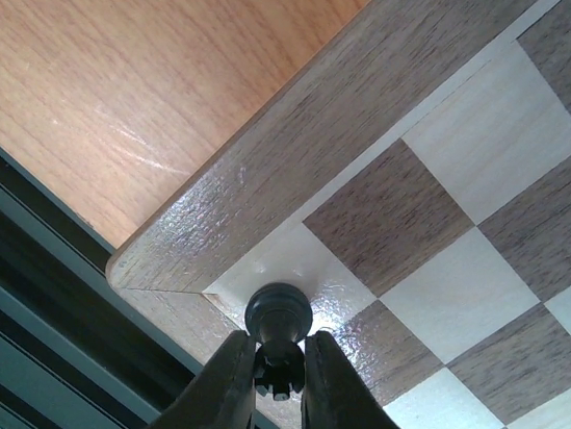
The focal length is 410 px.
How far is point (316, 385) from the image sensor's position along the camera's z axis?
71 mm

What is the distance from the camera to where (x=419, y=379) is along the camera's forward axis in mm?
117

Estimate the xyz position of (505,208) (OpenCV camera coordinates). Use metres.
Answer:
(0.053, -0.001, 0.099)

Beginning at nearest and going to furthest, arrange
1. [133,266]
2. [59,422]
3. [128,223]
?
[133,266] → [128,223] → [59,422]

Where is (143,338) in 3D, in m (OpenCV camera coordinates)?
(-0.059, 0.052, 0.168)

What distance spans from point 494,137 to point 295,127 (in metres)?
0.04

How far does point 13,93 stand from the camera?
0.378 feet

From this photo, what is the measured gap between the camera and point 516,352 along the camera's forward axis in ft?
0.37

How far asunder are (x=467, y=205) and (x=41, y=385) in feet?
0.54

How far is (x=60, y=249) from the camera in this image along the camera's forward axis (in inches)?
6.22

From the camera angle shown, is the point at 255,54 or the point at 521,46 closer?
the point at 521,46

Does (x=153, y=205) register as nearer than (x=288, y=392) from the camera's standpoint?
No

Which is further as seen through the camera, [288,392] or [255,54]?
[255,54]

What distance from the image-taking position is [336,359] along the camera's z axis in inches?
3.00

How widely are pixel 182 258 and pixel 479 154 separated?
0.252ft

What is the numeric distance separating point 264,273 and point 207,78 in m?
0.06

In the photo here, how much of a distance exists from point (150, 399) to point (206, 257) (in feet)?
0.29

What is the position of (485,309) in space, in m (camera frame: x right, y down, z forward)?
(0.053, 0.025, 0.109)

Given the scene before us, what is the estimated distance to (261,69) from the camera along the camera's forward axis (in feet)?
0.37

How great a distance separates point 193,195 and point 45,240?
0.09 metres

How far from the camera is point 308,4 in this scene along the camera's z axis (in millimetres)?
106

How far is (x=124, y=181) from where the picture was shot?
124mm

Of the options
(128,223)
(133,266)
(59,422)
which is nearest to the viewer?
(133,266)
